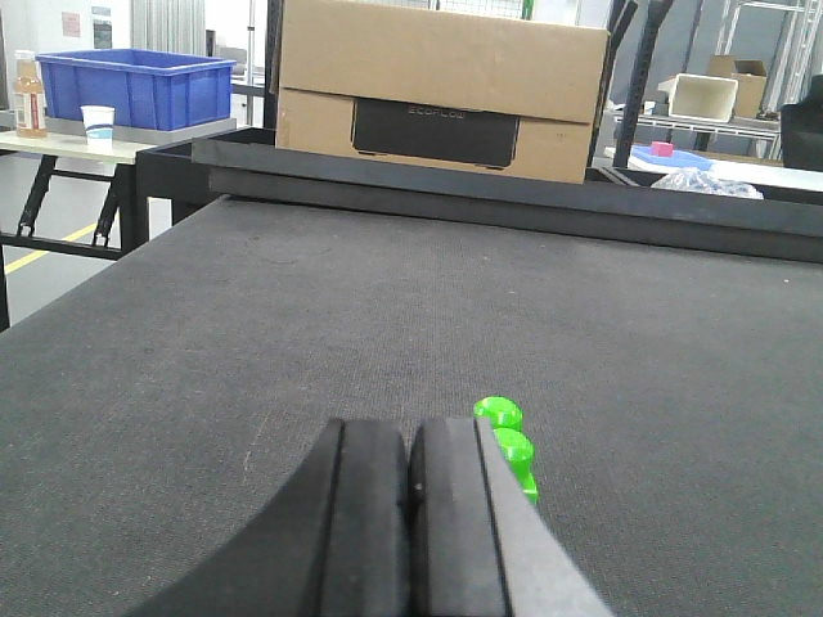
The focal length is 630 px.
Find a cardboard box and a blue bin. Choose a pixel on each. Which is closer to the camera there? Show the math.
Cardboard box: pixel (432, 89), depth ≈ 90.1 cm
Blue bin: pixel (158, 90), depth ≈ 144.4 cm
Depths: 90.1 < 144.4
Answer: cardboard box
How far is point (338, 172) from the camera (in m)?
0.912
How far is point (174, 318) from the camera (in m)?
0.546
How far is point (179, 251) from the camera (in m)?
0.713
